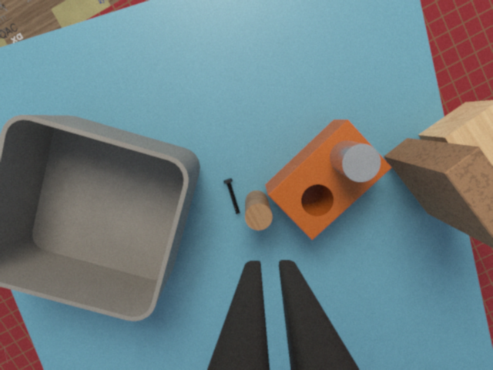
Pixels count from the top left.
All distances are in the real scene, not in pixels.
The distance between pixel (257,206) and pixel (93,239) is 14 centimetres.
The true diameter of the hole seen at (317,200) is 2 centimetres.
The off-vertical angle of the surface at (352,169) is 90 degrees.
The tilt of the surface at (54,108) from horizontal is 0 degrees.
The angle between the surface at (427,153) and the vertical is 0 degrees.
